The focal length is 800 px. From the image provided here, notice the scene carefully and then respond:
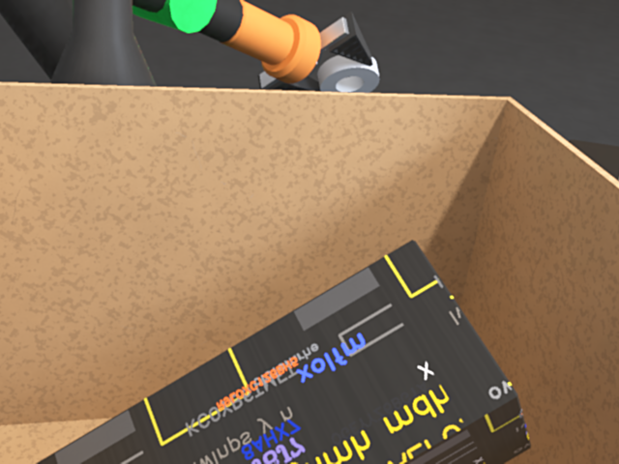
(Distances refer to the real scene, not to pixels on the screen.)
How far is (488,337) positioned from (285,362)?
0.235 m

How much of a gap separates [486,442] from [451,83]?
3.356 ft

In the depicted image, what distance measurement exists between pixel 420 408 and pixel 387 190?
0.225m

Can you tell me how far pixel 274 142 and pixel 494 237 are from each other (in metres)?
0.144

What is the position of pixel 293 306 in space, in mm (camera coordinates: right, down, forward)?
(-10, 46, 495)

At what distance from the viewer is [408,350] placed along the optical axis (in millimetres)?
269

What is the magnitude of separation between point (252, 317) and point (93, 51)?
182 mm

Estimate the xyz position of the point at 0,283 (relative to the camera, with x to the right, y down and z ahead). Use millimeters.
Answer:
(-171, 29, 444)

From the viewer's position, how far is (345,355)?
0.903 ft

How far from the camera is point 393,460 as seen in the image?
0.834 ft

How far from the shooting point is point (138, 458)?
0.280m

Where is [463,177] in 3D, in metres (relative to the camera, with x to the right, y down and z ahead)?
(0.092, -0.033, 0.476)

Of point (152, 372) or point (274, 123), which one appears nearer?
point (274, 123)

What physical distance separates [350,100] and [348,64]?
44.5 centimetres

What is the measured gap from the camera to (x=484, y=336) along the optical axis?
0.490m

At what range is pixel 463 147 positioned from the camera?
0.466 m

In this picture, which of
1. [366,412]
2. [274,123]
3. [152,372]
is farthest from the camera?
[152,372]

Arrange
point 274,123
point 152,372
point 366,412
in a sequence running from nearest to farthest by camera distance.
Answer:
point 366,412
point 274,123
point 152,372

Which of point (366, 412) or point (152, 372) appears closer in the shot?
point (366, 412)

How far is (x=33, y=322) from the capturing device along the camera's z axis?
46.0cm

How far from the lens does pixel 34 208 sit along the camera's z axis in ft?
1.401

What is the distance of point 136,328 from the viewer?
18.80 inches

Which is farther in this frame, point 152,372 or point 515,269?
point 152,372
